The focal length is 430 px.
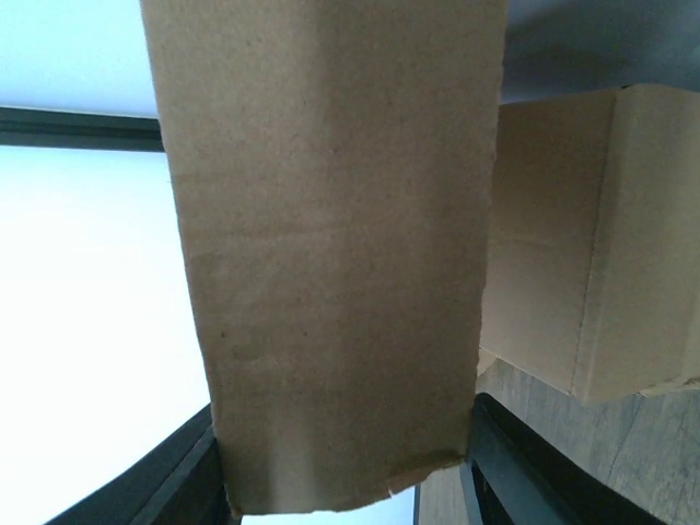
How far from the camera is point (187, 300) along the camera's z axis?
17.33 inches

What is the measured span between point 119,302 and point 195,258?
0.40 m

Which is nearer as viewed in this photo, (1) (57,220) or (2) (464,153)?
(2) (464,153)

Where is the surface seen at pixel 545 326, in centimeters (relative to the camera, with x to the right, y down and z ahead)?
(6.1, 2.0, 13.1)

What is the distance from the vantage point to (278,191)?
0.06 meters

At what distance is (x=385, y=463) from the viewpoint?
0.08m

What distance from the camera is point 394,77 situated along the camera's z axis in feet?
0.20

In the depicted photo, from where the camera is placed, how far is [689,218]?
119 mm

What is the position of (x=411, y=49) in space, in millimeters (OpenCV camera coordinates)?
(9, -30, 60)

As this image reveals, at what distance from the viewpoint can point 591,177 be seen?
4.36 inches

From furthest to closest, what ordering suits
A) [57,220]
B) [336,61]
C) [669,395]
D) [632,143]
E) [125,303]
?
[125,303]
[57,220]
[669,395]
[632,143]
[336,61]

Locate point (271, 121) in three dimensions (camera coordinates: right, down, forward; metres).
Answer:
(-0.011, -0.020, 0.060)

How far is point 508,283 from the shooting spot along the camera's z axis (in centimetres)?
14.2

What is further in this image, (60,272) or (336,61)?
(60,272)

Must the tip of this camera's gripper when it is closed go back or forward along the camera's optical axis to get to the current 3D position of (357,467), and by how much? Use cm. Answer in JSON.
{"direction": "back", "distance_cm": 1.7}

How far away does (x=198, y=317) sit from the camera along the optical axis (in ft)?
0.22

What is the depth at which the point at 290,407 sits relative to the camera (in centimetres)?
7.2

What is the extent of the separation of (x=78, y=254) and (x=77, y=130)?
0.11 m

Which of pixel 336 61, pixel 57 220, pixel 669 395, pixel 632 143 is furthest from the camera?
pixel 57 220

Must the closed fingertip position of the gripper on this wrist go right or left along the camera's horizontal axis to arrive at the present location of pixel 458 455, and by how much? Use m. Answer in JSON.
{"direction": "right", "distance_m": 0.020}

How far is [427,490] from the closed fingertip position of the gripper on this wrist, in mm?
579

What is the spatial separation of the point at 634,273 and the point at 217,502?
0.384ft

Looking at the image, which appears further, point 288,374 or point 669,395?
point 669,395

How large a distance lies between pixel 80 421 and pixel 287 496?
43.6 centimetres

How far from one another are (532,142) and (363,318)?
0.289ft

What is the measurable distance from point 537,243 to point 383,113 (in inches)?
3.40

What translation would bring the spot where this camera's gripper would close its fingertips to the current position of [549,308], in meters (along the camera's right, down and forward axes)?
(0.060, -0.020, 0.034)
